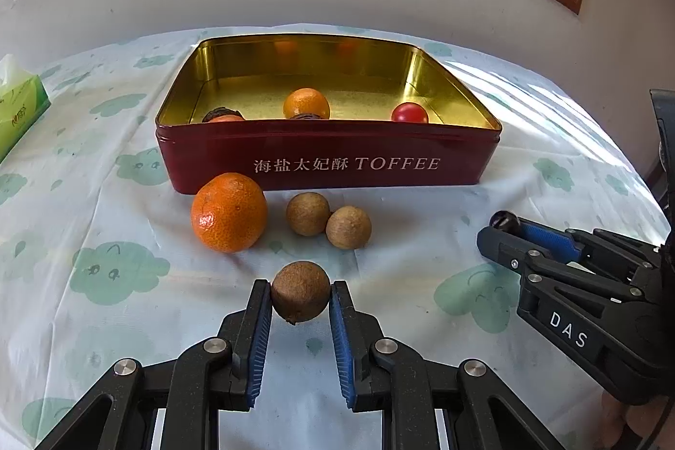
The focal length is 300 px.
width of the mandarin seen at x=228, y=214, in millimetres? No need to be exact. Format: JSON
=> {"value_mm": 39}
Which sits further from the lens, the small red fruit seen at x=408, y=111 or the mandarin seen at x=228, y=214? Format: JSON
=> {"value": "small red fruit"}
